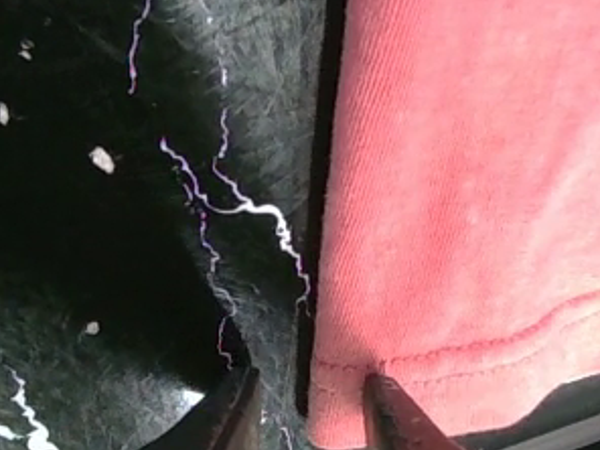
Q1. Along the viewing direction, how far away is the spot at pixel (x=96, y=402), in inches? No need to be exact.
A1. I'd say 5 in.

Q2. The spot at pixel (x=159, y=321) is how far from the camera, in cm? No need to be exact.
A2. That's 14 cm.

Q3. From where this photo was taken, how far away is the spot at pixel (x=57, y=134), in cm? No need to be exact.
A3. The depth is 11 cm.

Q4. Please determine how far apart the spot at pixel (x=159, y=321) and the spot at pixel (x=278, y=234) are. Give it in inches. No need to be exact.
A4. Roughly 1 in.

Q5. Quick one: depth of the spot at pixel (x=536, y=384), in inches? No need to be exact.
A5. The depth is 7 in.

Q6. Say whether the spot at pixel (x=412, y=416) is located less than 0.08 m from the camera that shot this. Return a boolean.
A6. False

